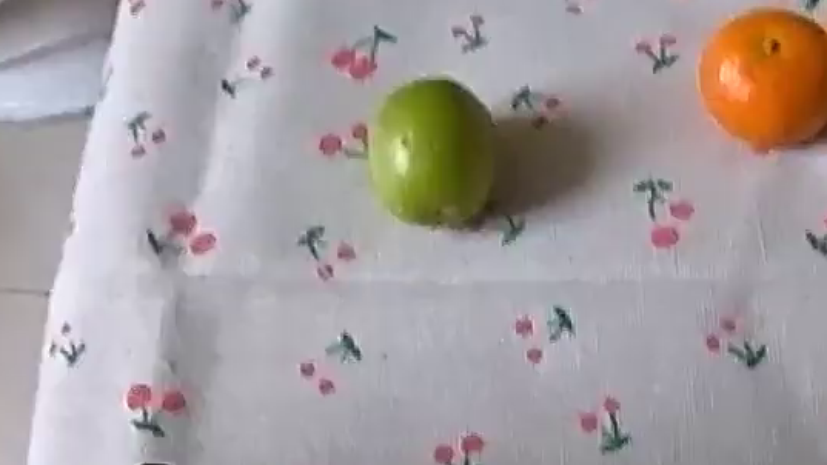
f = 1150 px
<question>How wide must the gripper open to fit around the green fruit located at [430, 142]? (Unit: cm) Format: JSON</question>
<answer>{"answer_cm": 3}</answer>
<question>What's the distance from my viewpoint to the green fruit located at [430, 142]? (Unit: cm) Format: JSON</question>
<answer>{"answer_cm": 25}</answer>
